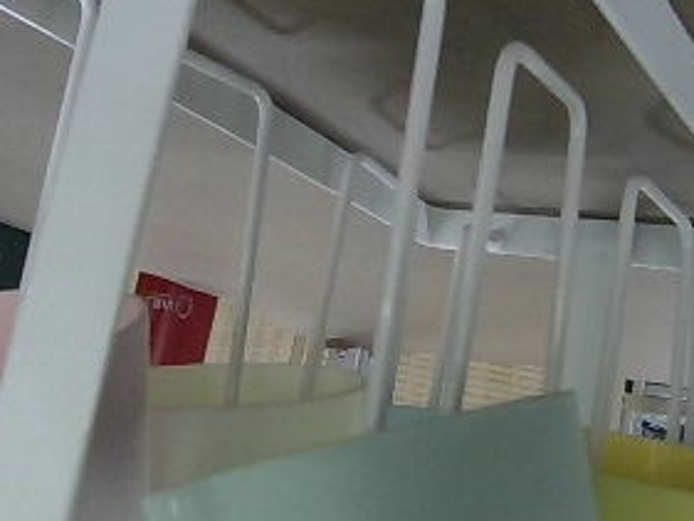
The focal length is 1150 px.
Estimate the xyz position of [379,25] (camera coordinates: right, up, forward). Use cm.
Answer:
(0.7, 4.8, 23.1)

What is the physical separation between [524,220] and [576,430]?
0.20 metres

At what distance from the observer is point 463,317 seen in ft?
0.66

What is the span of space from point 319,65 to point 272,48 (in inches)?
0.49

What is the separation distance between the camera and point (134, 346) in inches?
8.28

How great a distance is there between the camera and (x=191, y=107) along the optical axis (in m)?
0.29

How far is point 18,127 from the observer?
398 mm

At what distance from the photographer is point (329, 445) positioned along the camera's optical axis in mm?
160

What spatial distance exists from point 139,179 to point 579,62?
0.10 meters

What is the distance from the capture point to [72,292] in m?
0.17

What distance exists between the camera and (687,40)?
0.20 meters

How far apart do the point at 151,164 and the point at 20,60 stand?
0.518 feet

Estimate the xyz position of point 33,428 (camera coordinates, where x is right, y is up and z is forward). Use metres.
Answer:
(-0.046, -0.024, 0.172)

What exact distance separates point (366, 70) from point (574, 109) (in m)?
0.05

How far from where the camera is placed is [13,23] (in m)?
0.28

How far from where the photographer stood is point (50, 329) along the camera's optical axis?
0.17 m

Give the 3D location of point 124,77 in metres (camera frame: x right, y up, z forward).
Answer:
(-0.034, 0.028, 0.173)
